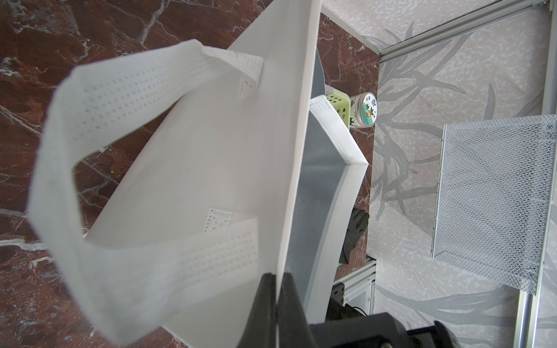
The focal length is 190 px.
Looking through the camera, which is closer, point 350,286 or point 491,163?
point 491,163

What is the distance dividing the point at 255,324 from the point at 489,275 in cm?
73.1

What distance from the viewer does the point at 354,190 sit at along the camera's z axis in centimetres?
25.2

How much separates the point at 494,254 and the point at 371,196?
0.353m

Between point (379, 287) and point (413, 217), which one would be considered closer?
point (413, 217)

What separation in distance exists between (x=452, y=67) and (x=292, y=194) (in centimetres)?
78.8

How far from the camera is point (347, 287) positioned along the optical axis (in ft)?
2.140

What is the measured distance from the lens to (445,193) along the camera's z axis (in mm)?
584

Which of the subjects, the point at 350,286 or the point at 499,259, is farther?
the point at 350,286

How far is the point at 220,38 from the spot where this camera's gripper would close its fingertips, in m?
0.397

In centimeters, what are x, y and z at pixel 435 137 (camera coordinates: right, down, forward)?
(50.5, -10.7, 62.2)

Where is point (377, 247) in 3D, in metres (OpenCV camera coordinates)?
(0.392, 0.272, 0.760)

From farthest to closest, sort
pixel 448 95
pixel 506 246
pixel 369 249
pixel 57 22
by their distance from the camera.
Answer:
1. pixel 369 249
2. pixel 448 95
3. pixel 506 246
4. pixel 57 22

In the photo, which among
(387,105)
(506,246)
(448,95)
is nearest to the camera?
(506,246)

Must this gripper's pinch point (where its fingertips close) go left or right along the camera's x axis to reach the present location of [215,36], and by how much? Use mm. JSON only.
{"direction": "left", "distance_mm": 111}

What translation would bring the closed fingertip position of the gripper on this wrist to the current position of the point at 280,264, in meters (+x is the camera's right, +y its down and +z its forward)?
(0.001, -0.013, -0.009)

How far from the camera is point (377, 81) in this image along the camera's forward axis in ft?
2.282

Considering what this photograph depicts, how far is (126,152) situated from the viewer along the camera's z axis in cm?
28.5

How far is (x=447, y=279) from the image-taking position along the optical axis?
0.590 m

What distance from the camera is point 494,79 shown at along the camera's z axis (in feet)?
1.708

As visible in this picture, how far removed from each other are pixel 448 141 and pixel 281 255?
2.341ft

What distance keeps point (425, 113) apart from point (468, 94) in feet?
0.355

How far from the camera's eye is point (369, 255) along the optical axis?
2.586 feet

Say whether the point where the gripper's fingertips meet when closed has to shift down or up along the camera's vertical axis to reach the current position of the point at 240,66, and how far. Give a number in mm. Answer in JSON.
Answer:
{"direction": "up", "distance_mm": 122}

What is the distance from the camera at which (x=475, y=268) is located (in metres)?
0.521

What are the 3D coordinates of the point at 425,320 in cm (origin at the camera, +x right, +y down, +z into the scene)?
(48.4, 44.9, 63.4)

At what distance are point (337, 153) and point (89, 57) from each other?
34.4cm
